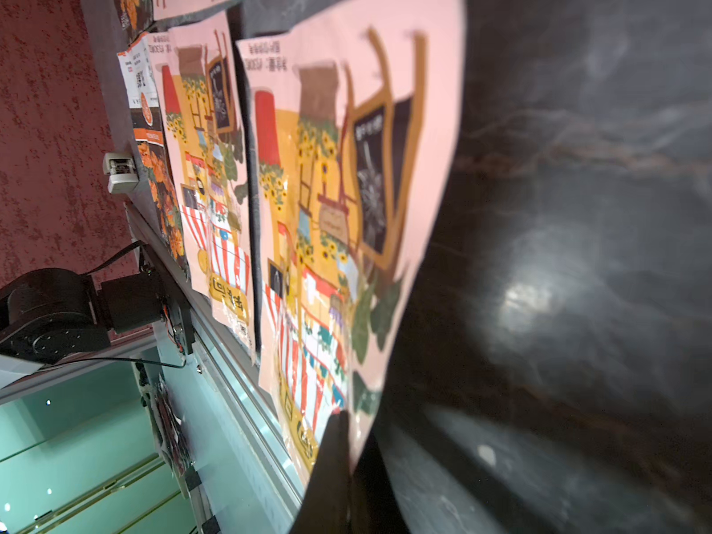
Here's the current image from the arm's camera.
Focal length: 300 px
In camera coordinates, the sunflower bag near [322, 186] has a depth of 99 millimetres.
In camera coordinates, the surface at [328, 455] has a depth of 76 millimetres.
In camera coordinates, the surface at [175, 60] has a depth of 169 millimetres.
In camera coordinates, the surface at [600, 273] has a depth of 53 millimetres.
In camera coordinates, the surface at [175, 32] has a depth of 160 millimetres.
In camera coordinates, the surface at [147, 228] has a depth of 446 millimetres.
